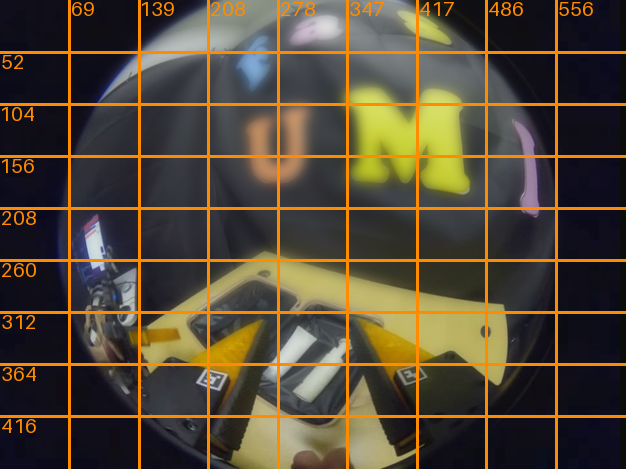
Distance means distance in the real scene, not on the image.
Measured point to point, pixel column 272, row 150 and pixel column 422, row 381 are 83.3 cm apart.
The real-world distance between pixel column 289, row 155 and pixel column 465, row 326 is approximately 86.7 cm.
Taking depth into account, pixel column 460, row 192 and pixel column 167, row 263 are 131.5 cm apart.
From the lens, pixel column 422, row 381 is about 5.6 cm away.
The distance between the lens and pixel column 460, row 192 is 51.1 cm.
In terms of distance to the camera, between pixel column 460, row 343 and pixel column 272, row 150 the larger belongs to pixel column 272, row 150.
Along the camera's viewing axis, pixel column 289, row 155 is 73.4 cm out.
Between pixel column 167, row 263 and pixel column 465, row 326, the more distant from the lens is pixel column 167, row 263.
